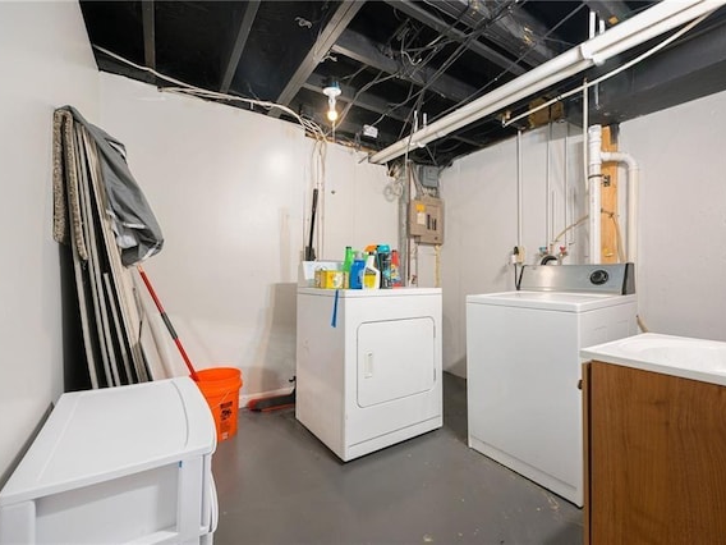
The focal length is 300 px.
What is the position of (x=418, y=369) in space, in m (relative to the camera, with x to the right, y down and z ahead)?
(0.37, 0.64, 2.02)

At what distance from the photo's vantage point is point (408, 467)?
1719 mm

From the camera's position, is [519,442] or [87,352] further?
[519,442]

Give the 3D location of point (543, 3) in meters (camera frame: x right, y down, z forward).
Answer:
(1.01, -1.50, 1.70)

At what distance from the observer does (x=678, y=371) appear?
32.5 inches

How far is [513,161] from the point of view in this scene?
2799mm

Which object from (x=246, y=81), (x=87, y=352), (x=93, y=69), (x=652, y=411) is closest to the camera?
(x=652, y=411)

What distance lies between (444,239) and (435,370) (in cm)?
176

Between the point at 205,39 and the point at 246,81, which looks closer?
the point at 205,39

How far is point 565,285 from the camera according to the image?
6.83 ft

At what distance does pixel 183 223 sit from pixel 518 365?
2454mm

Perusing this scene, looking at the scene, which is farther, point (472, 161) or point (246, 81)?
point (472, 161)

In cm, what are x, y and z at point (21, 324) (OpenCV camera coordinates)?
(-100, 15, 88)

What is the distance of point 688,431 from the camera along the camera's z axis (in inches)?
31.9

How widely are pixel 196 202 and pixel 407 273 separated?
210cm

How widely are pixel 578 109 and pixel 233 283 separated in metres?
2.84

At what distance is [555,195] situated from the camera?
2.50 meters

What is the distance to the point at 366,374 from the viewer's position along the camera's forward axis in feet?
5.88

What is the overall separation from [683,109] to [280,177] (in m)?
2.85

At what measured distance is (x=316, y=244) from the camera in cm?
281

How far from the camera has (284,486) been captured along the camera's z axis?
1.56 m

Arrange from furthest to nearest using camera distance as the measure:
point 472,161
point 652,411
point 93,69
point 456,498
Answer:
point 472,161 → point 93,69 → point 456,498 → point 652,411

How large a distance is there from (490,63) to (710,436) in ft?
7.93
